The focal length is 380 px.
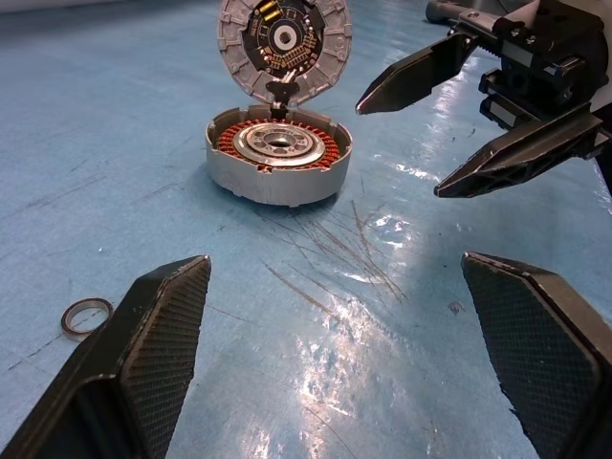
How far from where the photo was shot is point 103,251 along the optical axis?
192 mm

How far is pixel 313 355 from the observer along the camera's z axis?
16.2 centimetres

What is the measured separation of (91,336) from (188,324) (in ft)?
0.08

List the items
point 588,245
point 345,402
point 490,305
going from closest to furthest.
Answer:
point 490,305 < point 345,402 < point 588,245

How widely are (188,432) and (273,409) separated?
31 millimetres

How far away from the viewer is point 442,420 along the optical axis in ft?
0.48

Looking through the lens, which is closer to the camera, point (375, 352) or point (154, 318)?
point (154, 318)

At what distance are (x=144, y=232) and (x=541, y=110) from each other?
21.8cm

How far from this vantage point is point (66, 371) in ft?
0.20

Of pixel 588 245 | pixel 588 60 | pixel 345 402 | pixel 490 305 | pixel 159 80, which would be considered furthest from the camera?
pixel 159 80

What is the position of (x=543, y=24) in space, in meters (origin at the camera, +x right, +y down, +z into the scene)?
(0.113, -0.100, 0.176)

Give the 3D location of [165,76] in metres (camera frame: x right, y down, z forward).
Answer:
(-0.141, -0.160, 0.377)

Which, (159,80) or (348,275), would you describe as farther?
(159,80)

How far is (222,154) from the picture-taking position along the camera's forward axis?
214mm

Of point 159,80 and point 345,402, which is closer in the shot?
point 345,402

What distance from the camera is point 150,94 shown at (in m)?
0.34

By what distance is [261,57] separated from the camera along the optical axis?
26.5 cm

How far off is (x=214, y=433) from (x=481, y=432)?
100mm

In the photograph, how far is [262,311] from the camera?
0.578 ft

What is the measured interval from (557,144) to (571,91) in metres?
0.04

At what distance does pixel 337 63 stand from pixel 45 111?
0.23 metres

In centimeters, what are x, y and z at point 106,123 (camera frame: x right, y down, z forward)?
(-15.4, -8.6, 29.0)

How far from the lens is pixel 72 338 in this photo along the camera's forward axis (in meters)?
0.15
